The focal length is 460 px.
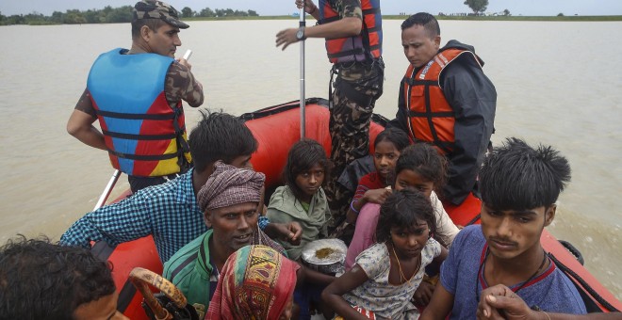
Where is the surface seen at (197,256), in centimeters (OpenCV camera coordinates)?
(-40, 34, 162)

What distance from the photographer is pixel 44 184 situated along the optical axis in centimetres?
595

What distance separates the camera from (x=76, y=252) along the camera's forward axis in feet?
3.84

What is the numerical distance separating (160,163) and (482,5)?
5695 cm

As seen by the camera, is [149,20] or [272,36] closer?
[149,20]

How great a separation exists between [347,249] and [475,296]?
2.94ft

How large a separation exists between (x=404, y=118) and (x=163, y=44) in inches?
60.0

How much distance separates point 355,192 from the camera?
257 centimetres

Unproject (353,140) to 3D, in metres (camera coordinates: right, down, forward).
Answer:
(0.29, -0.13, 3.04)

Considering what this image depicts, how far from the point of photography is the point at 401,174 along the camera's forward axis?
213 cm

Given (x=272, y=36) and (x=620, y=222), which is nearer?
(x=620, y=222)

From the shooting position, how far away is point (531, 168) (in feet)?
4.10

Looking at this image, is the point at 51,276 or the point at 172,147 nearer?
the point at 51,276

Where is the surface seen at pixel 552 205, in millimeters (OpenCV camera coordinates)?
(680, 129, 1280)

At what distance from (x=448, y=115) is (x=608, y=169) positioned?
5.19 metres

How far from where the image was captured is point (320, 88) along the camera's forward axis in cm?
1080

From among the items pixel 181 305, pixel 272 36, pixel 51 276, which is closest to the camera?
pixel 51 276

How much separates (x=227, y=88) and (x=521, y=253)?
10.00 meters

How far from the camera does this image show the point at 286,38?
2.76 m

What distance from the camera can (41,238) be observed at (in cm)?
140

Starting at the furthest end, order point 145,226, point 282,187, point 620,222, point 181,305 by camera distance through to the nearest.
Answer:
point 620,222, point 282,187, point 145,226, point 181,305

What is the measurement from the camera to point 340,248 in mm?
2250

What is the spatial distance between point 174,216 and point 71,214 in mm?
4222
